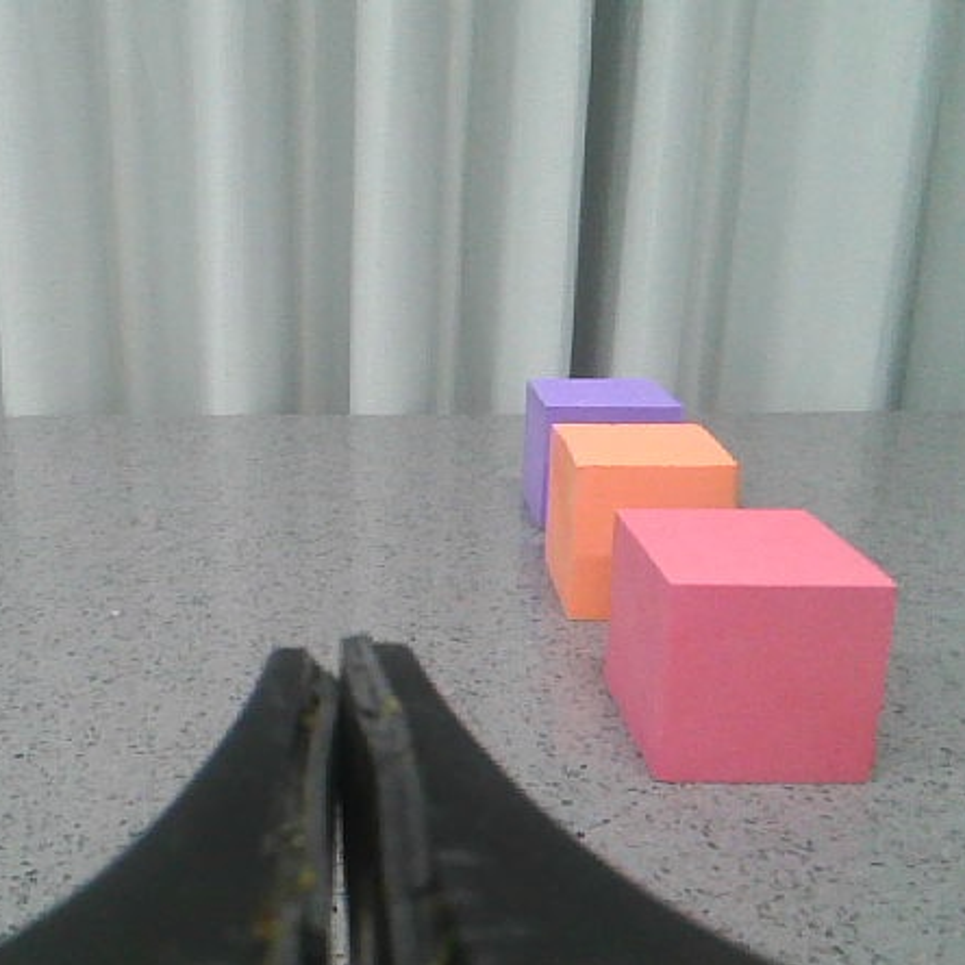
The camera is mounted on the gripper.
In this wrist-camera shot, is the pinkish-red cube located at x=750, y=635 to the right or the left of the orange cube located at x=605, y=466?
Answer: Right.
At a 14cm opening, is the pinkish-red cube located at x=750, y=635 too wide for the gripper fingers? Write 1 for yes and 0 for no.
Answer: 0
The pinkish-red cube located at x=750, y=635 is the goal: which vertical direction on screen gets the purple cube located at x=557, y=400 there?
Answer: Down.
